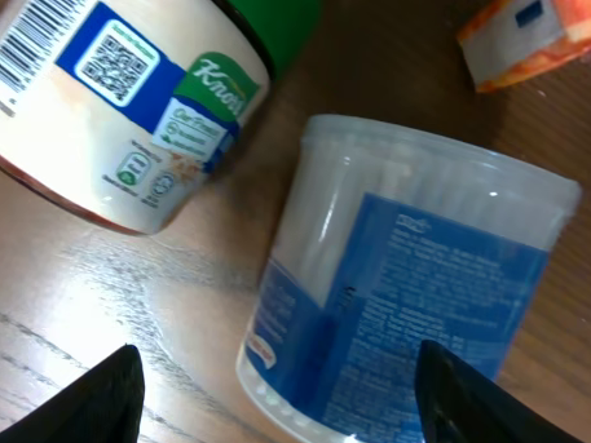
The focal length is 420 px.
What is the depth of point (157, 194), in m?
0.106
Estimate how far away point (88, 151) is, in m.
0.094
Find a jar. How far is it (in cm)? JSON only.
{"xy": [111, 87], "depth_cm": 9.2}
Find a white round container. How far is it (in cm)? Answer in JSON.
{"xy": [481, 208], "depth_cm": 9.5}
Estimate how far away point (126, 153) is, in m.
0.097
